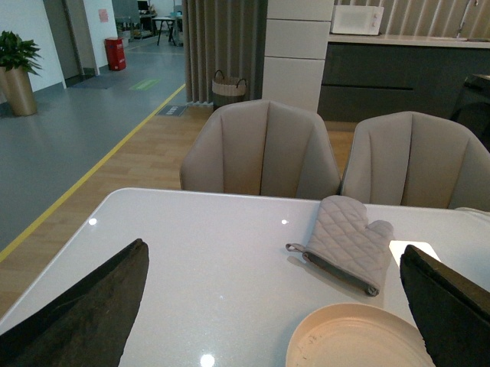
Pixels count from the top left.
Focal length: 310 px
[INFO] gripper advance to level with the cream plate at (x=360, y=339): 0.19 m
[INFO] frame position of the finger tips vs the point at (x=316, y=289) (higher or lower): Higher
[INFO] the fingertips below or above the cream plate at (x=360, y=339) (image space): Above
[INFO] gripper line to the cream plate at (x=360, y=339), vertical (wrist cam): Down 0.34 m
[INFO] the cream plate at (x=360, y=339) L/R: Right
